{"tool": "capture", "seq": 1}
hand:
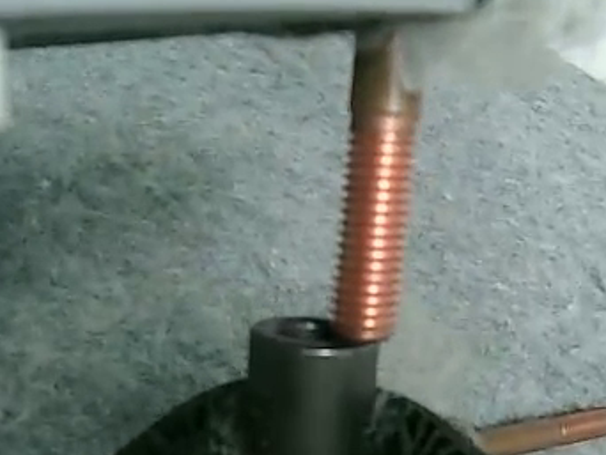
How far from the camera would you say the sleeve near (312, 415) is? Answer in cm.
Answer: 11.0 cm.
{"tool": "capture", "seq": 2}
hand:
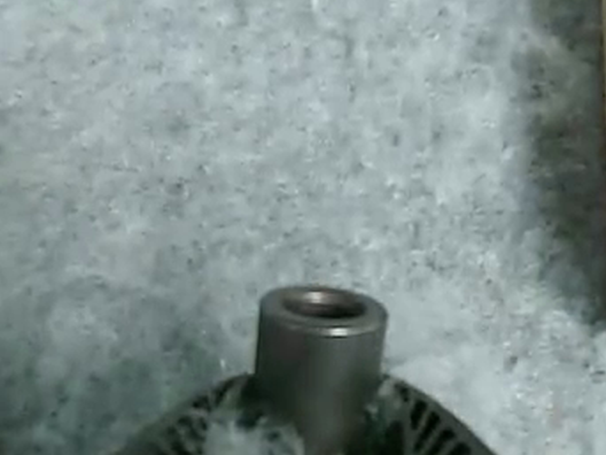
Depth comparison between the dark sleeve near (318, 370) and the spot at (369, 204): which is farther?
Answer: That would be the spot at (369, 204).
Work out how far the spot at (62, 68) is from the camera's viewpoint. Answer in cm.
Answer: About 21.5 cm.
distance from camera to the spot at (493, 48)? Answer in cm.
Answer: Around 22.0 cm.
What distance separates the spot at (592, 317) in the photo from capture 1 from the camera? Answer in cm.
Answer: It's about 31.1 cm away.
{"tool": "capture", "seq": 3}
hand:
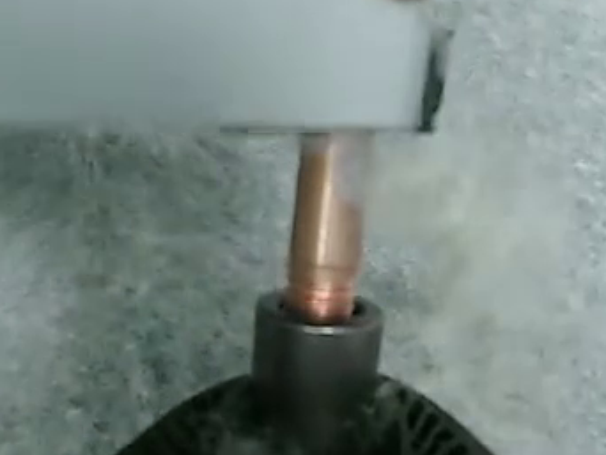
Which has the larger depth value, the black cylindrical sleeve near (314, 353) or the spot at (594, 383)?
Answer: The spot at (594, 383) is further away.
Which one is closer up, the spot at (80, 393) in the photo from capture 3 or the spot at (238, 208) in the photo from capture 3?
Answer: The spot at (80, 393) in the photo from capture 3, I think.
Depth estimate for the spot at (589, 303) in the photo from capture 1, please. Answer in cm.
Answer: I'd say 31.8 cm.
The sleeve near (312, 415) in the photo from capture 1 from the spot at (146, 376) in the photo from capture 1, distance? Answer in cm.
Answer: My estimate is 13.6 cm.
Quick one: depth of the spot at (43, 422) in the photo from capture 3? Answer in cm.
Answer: Approximately 21.6 cm.
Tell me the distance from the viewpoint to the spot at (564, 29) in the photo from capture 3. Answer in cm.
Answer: The depth is 37.3 cm.
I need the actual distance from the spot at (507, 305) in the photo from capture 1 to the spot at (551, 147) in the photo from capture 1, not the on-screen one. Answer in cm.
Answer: That's roughly 13.9 cm.
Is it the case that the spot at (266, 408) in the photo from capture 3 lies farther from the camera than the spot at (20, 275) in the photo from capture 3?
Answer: no
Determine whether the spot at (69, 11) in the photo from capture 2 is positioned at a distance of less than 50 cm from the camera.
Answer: yes
